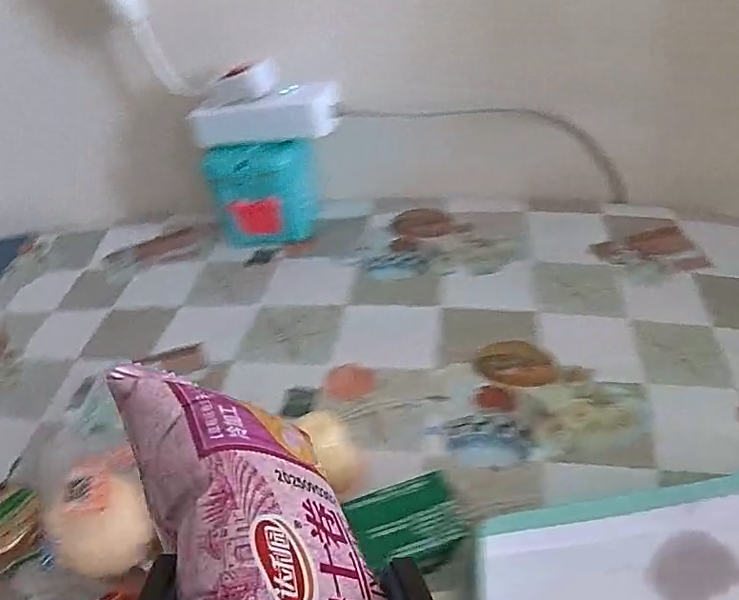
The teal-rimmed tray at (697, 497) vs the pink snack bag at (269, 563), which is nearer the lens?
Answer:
The pink snack bag
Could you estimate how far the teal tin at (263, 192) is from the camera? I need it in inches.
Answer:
About 18.0 inches
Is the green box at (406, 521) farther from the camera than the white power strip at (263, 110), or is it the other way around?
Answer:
The white power strip
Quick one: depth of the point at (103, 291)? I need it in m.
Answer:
About 0.478 metres
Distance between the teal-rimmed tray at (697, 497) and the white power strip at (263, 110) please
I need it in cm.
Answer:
About 38.1 centimetres
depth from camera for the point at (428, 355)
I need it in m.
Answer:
About 0.368 metres
